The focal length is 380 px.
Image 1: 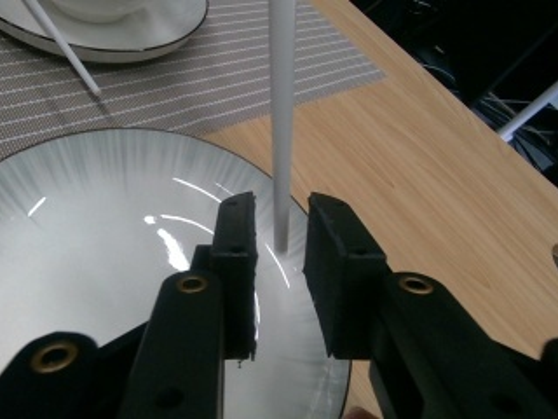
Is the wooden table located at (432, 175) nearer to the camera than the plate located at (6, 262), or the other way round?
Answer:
plate
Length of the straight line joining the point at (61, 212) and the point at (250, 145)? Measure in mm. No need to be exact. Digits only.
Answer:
140
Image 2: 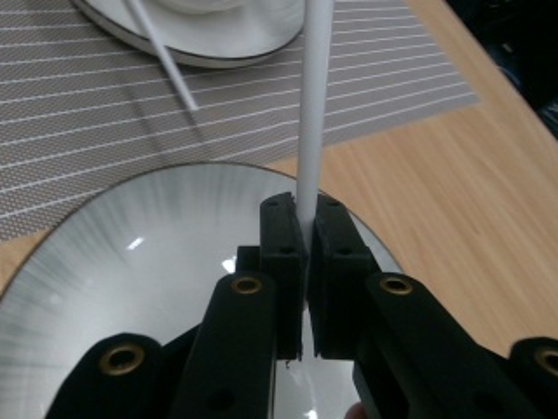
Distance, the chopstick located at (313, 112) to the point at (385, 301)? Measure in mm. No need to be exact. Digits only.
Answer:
40
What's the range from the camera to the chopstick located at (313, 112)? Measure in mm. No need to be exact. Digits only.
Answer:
80
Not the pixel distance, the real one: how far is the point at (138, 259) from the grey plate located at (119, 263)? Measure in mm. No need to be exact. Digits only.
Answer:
8
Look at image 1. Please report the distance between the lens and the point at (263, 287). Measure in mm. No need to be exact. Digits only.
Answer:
200
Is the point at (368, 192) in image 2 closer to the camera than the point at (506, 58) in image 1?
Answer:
Yep.
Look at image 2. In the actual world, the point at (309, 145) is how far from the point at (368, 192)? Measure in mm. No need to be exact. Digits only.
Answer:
187
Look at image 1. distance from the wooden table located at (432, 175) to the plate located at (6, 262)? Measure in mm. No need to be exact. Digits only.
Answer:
316
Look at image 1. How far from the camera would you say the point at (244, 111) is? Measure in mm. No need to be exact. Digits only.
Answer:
294
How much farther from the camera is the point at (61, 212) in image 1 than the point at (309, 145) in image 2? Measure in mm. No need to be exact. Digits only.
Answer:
92
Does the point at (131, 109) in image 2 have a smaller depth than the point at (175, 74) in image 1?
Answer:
Yep.
